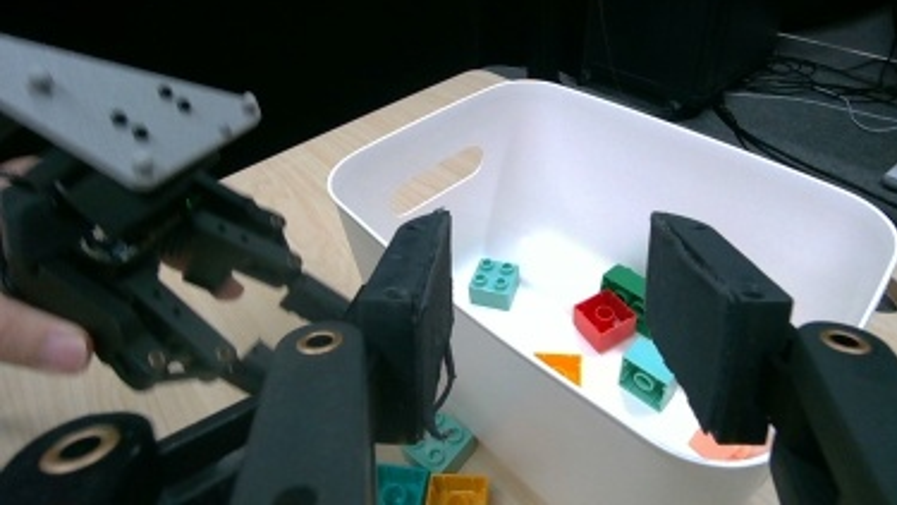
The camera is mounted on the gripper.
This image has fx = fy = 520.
Could you tell me the width of the teal brick at (493, 283) in centimetres?

3.5 cm

How far away from the viewer does the teal brick at (493, 283) sit in centimetres?

38.7 cm

